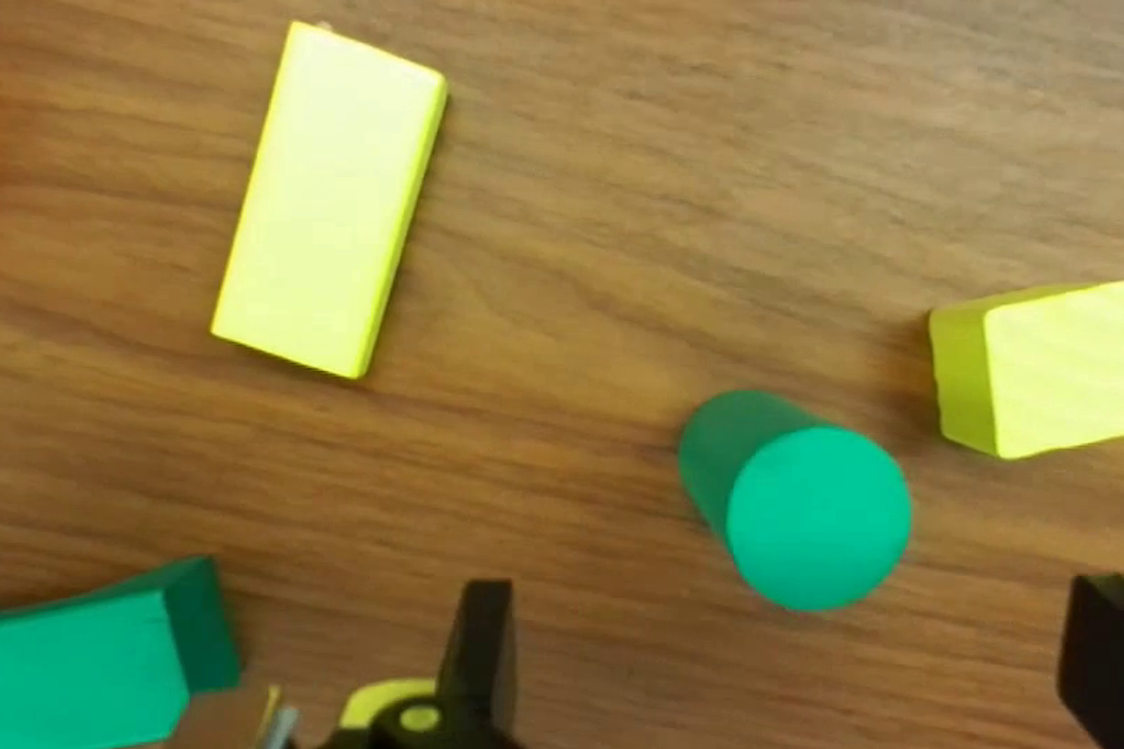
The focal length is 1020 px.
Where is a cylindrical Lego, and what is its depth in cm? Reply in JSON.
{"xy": [792, 479], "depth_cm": 16.0}
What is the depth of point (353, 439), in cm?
22.0
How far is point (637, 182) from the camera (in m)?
0.211
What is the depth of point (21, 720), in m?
0.201
